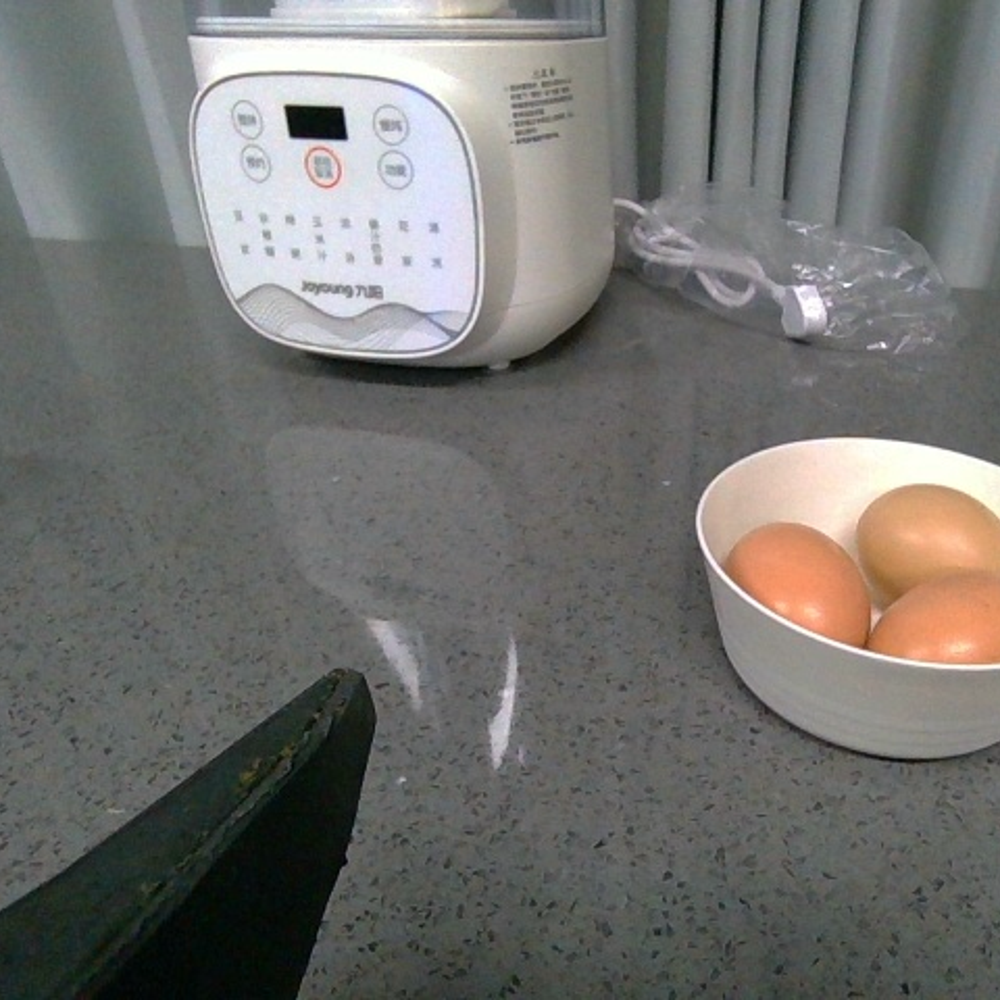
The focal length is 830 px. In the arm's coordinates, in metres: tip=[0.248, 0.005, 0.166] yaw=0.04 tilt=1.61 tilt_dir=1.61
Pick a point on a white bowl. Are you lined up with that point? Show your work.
White bowl: at (876, 711)
Spot straight below the gripper: below the picture
Gap right in the picture: about 0.053 m
Gap up in the picture: about 0.083 m
Picture right, in the arm's axes = (cos(yaw), sin(yaw)) = (cos(0.04), sin(0.04)) = (0.999, 0.040)
Picture up, in the arm's axes = (-sin(yaw), cos(yaw)) = (-0.040, 0.999)
Move = gap right * picture right + gap up * picture up = 0.053 * (0.999, 0.040) + 0.083 * (-0.040, 0.999) = (0.050, 0.085) m
Target = tip + move = (0.248, 0.005) + (0.050, 0.085) = (0.298, 0.090) m
Distance to move = sqrt(0.050^2 + 0.085^2) = 0.099 m
Lined up (within 0.02 m)? 0.099 >= 0.02, so no
